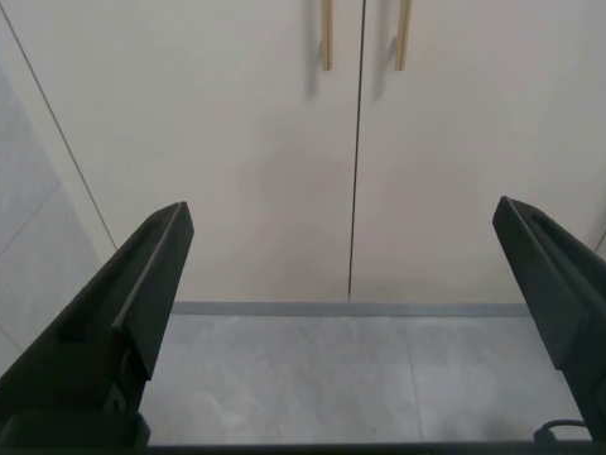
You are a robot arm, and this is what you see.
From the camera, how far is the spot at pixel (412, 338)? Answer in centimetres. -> Roughly 86.8 cm.
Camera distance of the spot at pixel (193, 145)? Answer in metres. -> 0.594 m.
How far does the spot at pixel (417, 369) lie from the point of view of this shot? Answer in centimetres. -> I'd say 81.9 cm.
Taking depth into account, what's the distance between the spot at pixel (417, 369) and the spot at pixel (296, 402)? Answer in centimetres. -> I get 25.1 cm.
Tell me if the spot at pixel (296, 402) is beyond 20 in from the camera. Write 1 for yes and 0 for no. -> 1
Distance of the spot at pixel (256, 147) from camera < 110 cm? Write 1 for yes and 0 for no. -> 1
